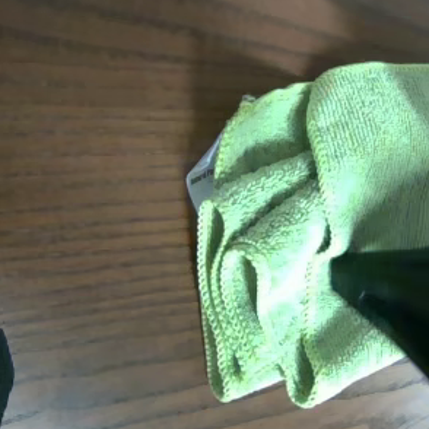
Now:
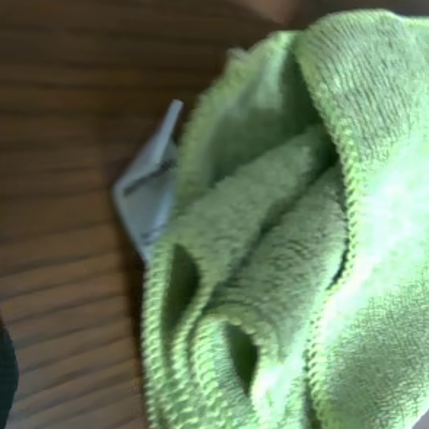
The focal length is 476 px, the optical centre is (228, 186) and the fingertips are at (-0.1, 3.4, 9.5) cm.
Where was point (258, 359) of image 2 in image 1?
[256, 278]
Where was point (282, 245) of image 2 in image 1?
[277, 215]
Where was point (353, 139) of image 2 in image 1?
[327, 156]
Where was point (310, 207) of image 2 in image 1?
[300, 195]
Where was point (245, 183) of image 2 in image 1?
[260, 175]
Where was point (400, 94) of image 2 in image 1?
[370, 125]
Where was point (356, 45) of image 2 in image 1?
[342, 92]
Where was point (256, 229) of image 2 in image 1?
[263, 205]
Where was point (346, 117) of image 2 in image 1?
[324, 142]
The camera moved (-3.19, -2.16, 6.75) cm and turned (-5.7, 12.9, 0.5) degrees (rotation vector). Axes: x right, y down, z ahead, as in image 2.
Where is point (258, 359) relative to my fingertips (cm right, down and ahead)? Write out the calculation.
Same point in image 1: (256, 278)
Lens distortion: small
With the camera's turn undone = (256, 278) rotated by (5.7, -12.9, -0.5) degrees = (149, 230)
Disparity in y = 230 - 359 = -129 px
Pixels from centre = 230 - 186 = 44 px
Depth = (focal length × move down - pixels from centre × move ahead) / disparity = (476 × (-2.16) - 44 × 6.75) / (-129) = (-1028.16 - 297) / (-129) = -1325.16 / (-129) = 10.3 cm
Right of the camera = (x - centre x) × depth / focal length = (258 - 228) × 10.3 / 476 = 0.6 cm
Down from the camera = (y - centre y) × depth / focal length = (359 - 186) × 10.3 / 476 = 3.7 cm
From the fingertips = (right, down, depth) - fingertips = (0.6, 3.7, 10.3) - (-0.1, 3.4, 9.5) = (0.7, 0.3, 0.8) cm
Would closing now pinch that exact spot? maybe
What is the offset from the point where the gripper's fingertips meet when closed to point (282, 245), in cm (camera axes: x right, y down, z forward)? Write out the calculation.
Same point in image 1: (277, 215)
Lens distortion: small
With the camera's turn undone = (277, 215) rotated by (5.7, -12.9, -0.5) degrees = (169, 167)
Disparity in x = 169 - 282 = -113 px
Pixels from centre = 169 - 228 = -59 px
Depth = (focal length × move right - pixels from centre × move ahead) / disparity = (476 × (-3.19) - (-59) × 6.75) / (-113) = (-1518.44 - (-398.25)) / (-113) = -1120.19 / (-113) = 9.9 cm
Right of the camera = (x - centre x) × depth / focal length = (282 - 228) × 9.9 / 476 = 1.1 cm
Down from the camera = (y - centre y) × depth / focal length = (245 - 186) × 9.9 / 476 = 1.2 cm
From the fingertips = (right, down, depth) - fingertips = (1.1, 1.2, 9.9) - (-0.1, 3.4, 9.5) = (1.2, -2.2, 0.4) cm
Would closing now pinch that exact spot? maybe
